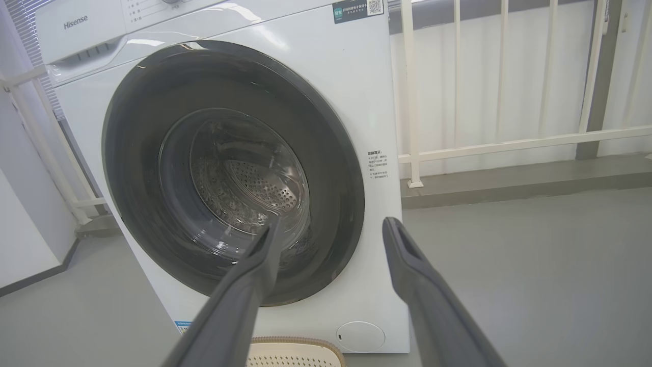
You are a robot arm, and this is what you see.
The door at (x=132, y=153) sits 43.5 centimeters from the camera.
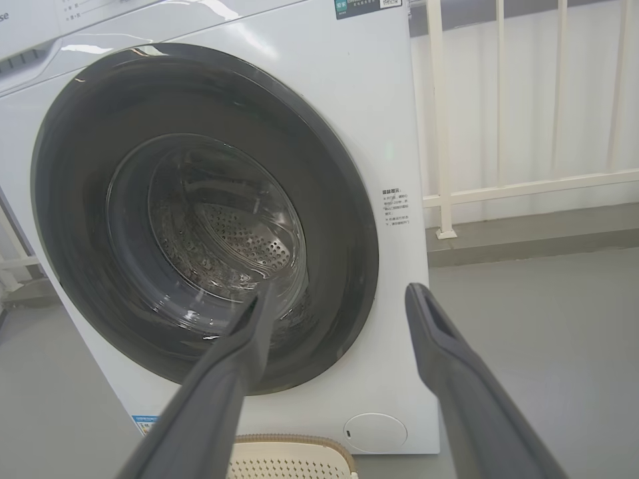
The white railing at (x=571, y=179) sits 117.5 centimeters from the camera.
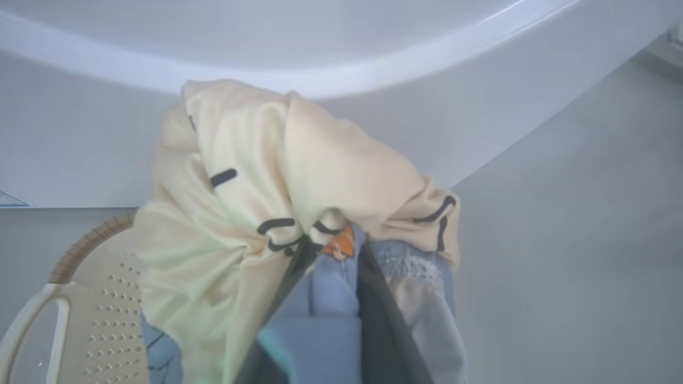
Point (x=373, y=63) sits 17.3 centimeters from the camera.
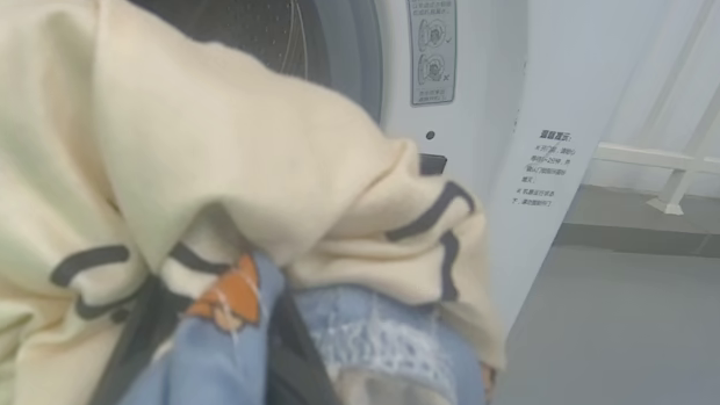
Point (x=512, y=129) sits 32.7 centimeters from the camera.
